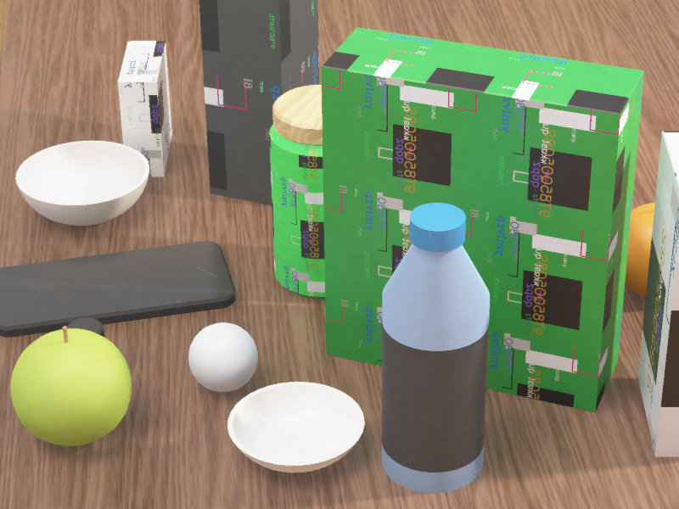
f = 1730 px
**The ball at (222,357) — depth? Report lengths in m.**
Approximately 1.05 metres.

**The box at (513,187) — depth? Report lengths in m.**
Approximately 0.99 metres.

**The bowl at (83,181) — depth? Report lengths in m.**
Approximately 1.29 metres.

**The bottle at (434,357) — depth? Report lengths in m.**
Approximately 0.94 metres.

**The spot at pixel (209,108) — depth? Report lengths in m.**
Approximately 1.24 metres.

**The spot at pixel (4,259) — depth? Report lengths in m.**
Approximately 1.21 metres.

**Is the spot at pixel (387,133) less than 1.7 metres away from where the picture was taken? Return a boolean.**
true

